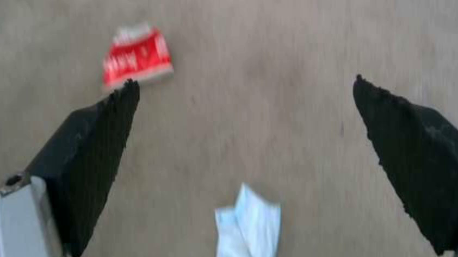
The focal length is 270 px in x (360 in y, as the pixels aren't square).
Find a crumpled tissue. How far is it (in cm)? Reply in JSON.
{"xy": [248, 230], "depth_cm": 43.1}
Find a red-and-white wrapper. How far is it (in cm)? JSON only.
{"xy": [136, 56], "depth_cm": 60.9}
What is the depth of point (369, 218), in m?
0.44
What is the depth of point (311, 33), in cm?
65.5
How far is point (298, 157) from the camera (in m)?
0.51
